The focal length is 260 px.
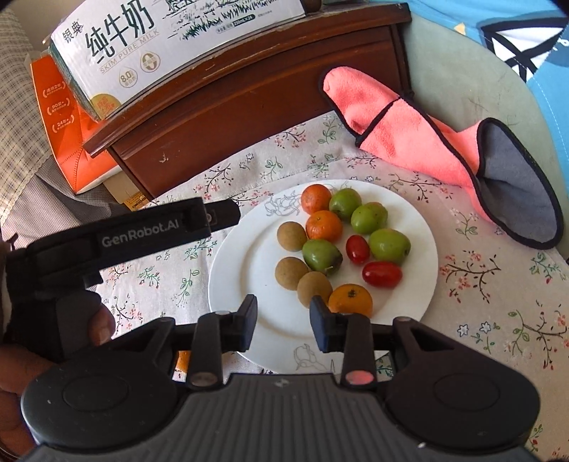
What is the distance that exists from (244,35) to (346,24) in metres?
0.14

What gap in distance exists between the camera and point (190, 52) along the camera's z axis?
285 millimetres

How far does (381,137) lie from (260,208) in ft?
0.57

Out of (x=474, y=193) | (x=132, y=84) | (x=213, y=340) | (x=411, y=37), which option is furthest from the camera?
(x=132, y=84)

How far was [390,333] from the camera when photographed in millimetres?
85

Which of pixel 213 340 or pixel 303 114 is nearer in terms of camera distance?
pixel 213 340

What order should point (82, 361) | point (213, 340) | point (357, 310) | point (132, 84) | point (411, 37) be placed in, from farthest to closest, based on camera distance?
point (132, 84) → point (411, 37) → point (357, 310) → point (213, 340) → point (82, 361)

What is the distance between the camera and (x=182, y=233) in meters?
0.10

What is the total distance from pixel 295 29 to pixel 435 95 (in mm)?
205

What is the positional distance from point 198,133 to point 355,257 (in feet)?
0.88

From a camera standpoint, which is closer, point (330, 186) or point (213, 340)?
point (213, 340)

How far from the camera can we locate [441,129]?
0.26m

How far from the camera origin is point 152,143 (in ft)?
1.08

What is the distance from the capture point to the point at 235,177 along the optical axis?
34.7cm

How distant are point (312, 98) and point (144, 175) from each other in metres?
0.27

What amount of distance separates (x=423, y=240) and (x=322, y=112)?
23.6cm

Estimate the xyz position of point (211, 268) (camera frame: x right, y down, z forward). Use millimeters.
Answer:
(-76, 32, 282)

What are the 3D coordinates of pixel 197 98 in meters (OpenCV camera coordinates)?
(-0.107, -0.182, 0.296)

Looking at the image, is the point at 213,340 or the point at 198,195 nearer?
the point at 213,340

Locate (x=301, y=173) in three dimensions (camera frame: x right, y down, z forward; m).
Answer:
(0.027, -0.086, 0.343)

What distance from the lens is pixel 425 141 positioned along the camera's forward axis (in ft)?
0.82

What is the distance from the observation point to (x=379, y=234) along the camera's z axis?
0.20m

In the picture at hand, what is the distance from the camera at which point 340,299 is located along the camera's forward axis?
0.580ft
